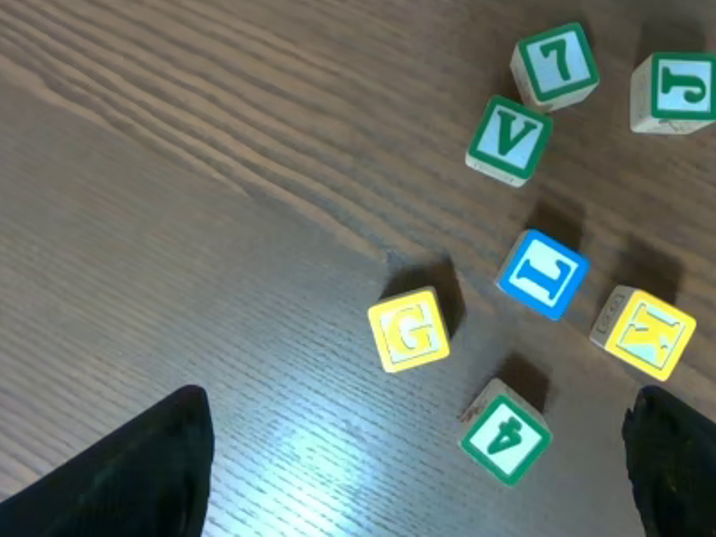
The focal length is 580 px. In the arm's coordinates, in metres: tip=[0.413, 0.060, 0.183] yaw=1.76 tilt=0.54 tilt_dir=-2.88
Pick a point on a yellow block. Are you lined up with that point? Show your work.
Yellow block: at (407, 324)
Going straight down, the gripper lands at: (424, 323)
Offset right in the image ≈ -0.007 m
Offset up in the image ≈ -0.001 m
Image right, in the arm's axes = (cos(yaw), sin(yaw)) = (cos(1.76), sin(1.76)) = (-0.188, 0.982)
Image up, in the arm's axes = (-sin(yaw), cos(yaw)) = (-0.982, -0.188)
Move = offset right × image right + offset up × image up = -0.007 × (-0.188, 0.982) + (-0.001) × (-0.982, -0.188) = (0.002, -0.007) m
Goal = tip + move = (0.413, 0.060) + (0.002, -0.007) = (0.415, 0.053) m
Length of the move = √(0.002² + (-0.007)²) = 0.007 m
Lined up (within 0.02 m)? 0.007 < 0.02, so yes
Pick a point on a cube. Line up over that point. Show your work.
Cube: at (555, 68)
Going straight down, the gripper lands at: (424, 323)
Offset right in the image ≈ 0.057 m
Offset up in the image ≈ 0.112 m
Image right, in the arm's axes = (cos(yaw), sin(yaw)) = (cos(1.76), sin(1.76)) = (-0.188, 0.982)
Image up, in the arm's axes = (-sin(yaw), cos(yaw)) = (-0.982, -0.188)
Move = offset right × image right + offset up × image up = 0.057 × (-0.188, 0.982) + 0.112 × (-0.982, -0.188) = (-0.121, 0.035) m
Goal = tip + move = (0.413, 0.060) + (-0.121, 0.035) = (0.292, 0.095) m
Length of the move = √((-0.121)² + 0.035²) = 0.126 m
Lined up before moving (within 0.02 m)? 0.126 ≥ 0.02, so no
